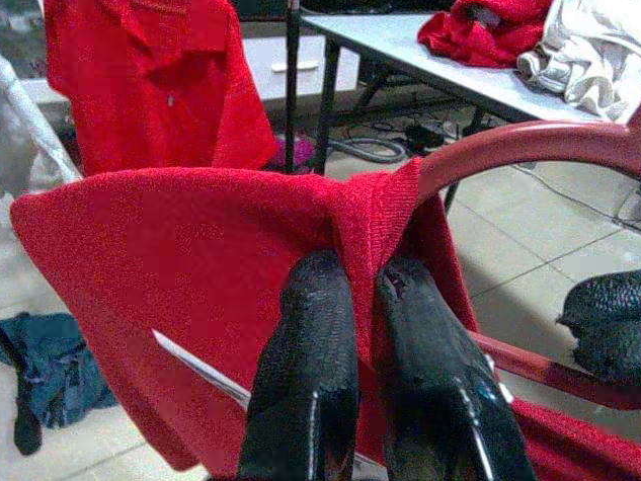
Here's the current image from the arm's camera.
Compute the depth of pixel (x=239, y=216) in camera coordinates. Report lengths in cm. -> 10.4 cm.
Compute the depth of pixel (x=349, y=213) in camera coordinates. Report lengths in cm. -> 7.8 cm.
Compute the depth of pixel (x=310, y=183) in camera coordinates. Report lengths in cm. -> 8.9 cm.
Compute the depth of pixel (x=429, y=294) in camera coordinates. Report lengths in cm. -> 7.0 cm.
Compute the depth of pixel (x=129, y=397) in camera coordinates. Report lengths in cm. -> 27.4 cm.
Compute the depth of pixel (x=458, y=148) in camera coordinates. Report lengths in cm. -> 8.8 cm.
